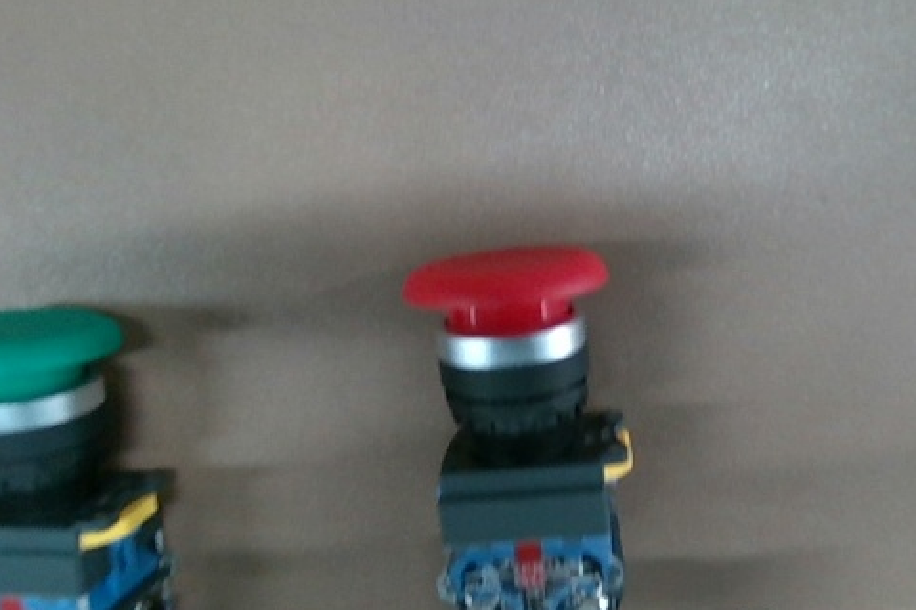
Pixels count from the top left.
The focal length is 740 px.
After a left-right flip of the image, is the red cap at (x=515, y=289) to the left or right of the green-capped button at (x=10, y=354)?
Left.
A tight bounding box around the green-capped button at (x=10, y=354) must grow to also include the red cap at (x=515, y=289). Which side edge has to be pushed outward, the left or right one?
Right.
